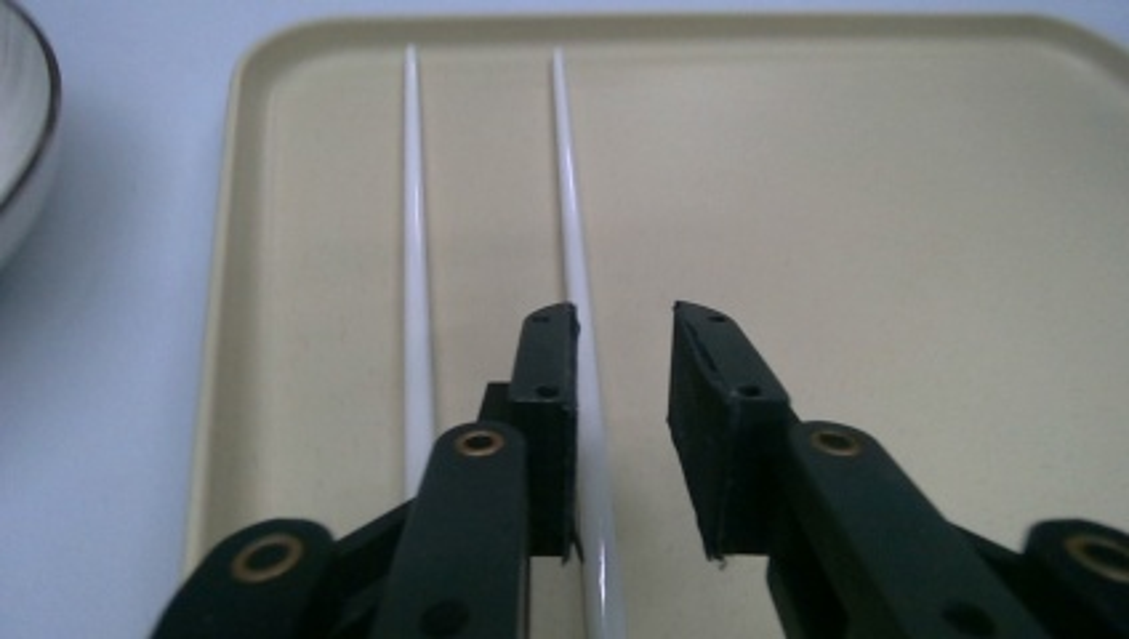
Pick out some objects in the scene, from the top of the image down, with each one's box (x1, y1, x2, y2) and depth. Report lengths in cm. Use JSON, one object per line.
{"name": "beige tray", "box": [186, 16, 1129, 639], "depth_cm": 19.7}
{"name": "white chopstick", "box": [402, 45, 434, 498], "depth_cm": 13.5}
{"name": "white chopstick", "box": [551, 48, 626, 639], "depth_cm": 11.6}

